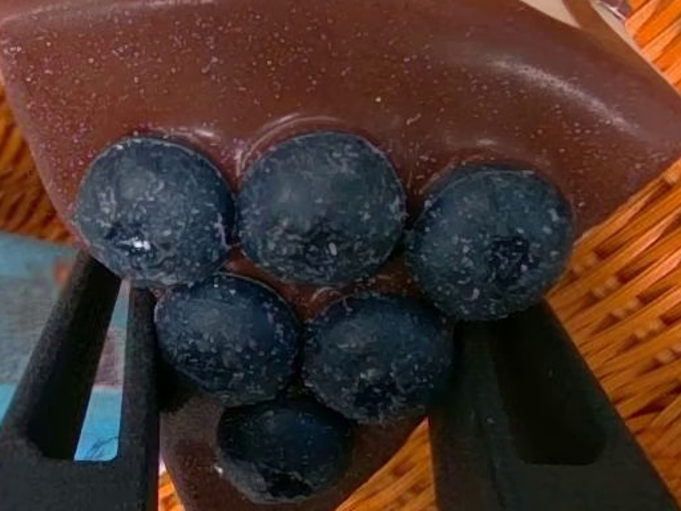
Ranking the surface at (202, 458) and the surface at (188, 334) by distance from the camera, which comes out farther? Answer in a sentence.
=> Of the surface at (202, 458) and the surface at (188, 334), the one with the larger depth is the surface at (202, 458).
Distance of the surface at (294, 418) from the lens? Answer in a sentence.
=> In camera coordinates, the surface at (294, 418) has a depth of 9.8 centimeters.
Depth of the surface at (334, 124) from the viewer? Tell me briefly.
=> The depth at the surface at (334, 124) is 7.9 centimeters.
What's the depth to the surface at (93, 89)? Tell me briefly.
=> The surface at (93, 89) is at a depth of 7.6 centimeters.
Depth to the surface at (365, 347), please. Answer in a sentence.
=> From where the picture was taken, the surface at (365, 347) is about 8.8 centimeters away.
